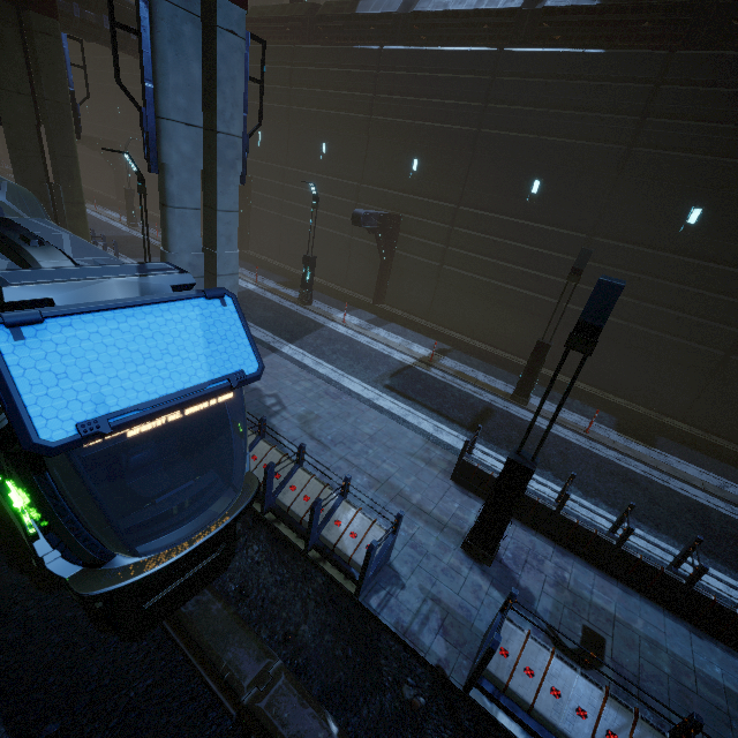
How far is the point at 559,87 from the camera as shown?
46.8 feet

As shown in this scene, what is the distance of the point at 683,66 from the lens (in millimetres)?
12273

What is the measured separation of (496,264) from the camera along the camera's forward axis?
17.4 meters

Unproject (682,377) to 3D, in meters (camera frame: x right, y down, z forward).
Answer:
(12.50, 0.35, 14.73)

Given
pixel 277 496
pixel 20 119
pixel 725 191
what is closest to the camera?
pixel 277 496

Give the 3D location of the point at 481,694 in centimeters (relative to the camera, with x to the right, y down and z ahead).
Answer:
(164, 475, 538)

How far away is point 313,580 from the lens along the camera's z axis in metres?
6.70

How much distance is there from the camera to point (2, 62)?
1266cm

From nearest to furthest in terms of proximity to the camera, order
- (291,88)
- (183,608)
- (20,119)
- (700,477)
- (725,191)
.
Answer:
(183,608), (700,477), (725,191), (20,119), (291,88)

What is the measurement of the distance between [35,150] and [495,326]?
20.6 metres

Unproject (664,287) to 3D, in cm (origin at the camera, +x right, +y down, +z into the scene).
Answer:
(1132, -311, 1412)

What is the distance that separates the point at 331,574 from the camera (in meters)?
6.54

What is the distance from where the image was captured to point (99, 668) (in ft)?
18.7

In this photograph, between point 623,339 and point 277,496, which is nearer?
point 277,496

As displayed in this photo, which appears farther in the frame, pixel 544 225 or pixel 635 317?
pixel 544 225

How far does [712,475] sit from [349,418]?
38.9 ft

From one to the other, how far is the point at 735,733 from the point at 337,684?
19.9 ft

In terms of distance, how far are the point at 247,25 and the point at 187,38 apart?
20283mm

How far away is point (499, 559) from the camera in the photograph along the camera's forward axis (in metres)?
7.53

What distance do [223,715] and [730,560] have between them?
1121 centimetres

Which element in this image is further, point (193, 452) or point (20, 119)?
point (20, 119)

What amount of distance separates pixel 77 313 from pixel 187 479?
346cm

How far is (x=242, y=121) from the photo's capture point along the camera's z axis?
948 centimetres
